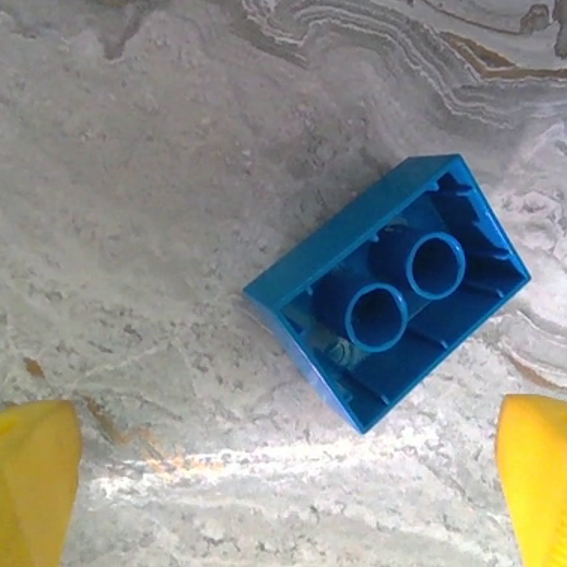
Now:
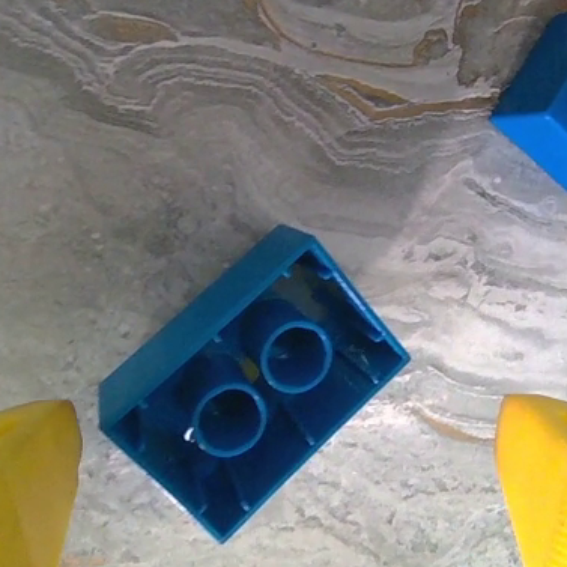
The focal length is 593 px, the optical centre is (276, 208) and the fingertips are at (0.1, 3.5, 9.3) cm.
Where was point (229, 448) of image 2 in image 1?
[374, 345]
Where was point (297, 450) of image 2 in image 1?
[428, 355]
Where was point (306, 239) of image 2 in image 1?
[451, 158]
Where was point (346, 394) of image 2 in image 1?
[465, 314]
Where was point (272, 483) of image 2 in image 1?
[407, 383]
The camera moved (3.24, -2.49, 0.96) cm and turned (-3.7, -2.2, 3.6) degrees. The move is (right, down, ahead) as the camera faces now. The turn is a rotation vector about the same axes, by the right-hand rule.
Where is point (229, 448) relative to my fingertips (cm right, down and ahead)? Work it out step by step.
Same point in image 1: (374, 345)
Lens distortion: small
With the camera's turn undone = (374, 345) rotated by (3.7, 2.2, -3.6) degrees = (403, 299)
Shift in x = 403 − 229 = 174 px
Pixels from centre = 403 − 276 = 127 px
Depth = (focal length × move right − pixels from centre × move ahead) / shift = (593 × 3.24 − 127 × 0.96) / 174 = (1921.32 − 121.92) / 174 = 1799.4 / 174 = 10.3 cm
Right of the camera = (x − centre x) × depth / focal length = (229 − 276) × 10.3 / 593 = -0.8 cm
Down from the camera = (y − centre y) × depth / focal length = (448 − 208) × 10.3 / 593 = 4.2 cm
Offset = (right, down, depth) − fingertips = (-0.8, 4.2, 10.3) − (0.1, 3.5, 9.3) = (-0.9, 0.7, 1.0) cm
Between the fingers? maybe
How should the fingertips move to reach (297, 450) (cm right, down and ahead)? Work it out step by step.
Same point in image 1: (428, 355)
Lens distortion: small
With the camera's turn undone = (428, 355) rotated by (3.7, 2.2, -3.6) degrees = (458, 306)
Shift in x = 458 − 297 = 161 px
Pixels from centre = 458 − 276 = 182 px
Depth = (focal length × move right − pixels from centre × move ahead) / shift = (593 × 3.24 − 182 × 0.96) / 161 = (1921.32 − 174.72) / 161 = 1746.6 / 161 = 10.8 cm
Right of the camera = (x − centre x) × depth / focal length = (297 − 276) × 10.8 / 593 = 0.4 cm
Down from the camera = (y − centre y) × depth / focal length = (450 − 208) × 10.8 / 593 = 4.4 cm
Offset = (right, down, depth) − fingertips = (0.4, 4.4, 10.8) − (0.1, 3.5, 9.3) = (0.3, 0.9, 1.5) cm
Between the fingers? maybe
